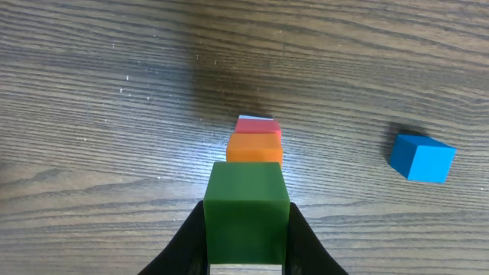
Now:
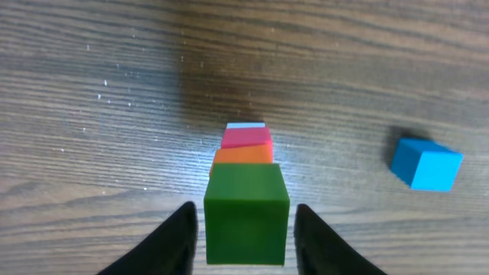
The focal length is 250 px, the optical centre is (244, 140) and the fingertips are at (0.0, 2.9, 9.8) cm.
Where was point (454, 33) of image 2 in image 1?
[447, 37]
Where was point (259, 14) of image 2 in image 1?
[268, 17]
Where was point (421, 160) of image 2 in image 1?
[416, 154]
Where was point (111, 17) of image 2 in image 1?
[136, 18]
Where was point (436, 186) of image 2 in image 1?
[431, 179]
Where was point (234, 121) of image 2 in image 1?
[244, 114]
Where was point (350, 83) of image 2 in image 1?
[351, 81]
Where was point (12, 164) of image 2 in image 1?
[39, 152]
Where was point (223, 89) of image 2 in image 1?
[234, 85]
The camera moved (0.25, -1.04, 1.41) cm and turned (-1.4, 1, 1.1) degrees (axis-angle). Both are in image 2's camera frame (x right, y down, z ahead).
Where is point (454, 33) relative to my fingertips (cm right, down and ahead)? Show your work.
Same point in image 1: (447, 37)
Lens distortion: small
With the camera's turn undone = (447, 37) rotated by (1.4, -1, -1.1) degrees = (440, 27)
Disparity in x = 440 - 454 = -14 px
Pixels from centre = 440 - 244 = 196 px
Depth = (focal length × move right - pixels from centre × move ahead) / disparity = (250 × 0.25 - 196 × 1.41) / (-14) = (62.5 - 276.36) / (-14) = -213.86 / (-14) = 15.3 cm
Right of the camera ≈ 13.0 cm
Down from the camera ≈ -6.6 cm
Offset = (right, down, depth) - fingertips = (13.0, -6.6, 15.3) - (0.0, 2.9, 9.8) = (13.0, -9.5, 5.5) cm
Between the fingers? no
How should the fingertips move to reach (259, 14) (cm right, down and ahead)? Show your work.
Same point in image 1: (268, 17)
Lens distortion: small
With the camera's turn undone = (268, 17) rotated by (1.4, -1, -1.1) degrees = (261, 9)
Disparity in y = 9 - 14 = -5 px, too small to triangulate
Depth ≈ 15.2 cm
Right of the camera = (x - centre x) × depth / focal length = (259 - 244) × 15.2 / 250 = 0.9 cm
Down from the camera = (y - centre y) × depth / focal length = (14 - 140) × 15.2 / 250 = -7.7 cm
Offset = (right, down, depth) - fingertips = (0.9, -7.7, 15.2) - (0.0, 2.9, 9.8) = (0.9, -10.6, 5.4) cm
Between the fingers? no
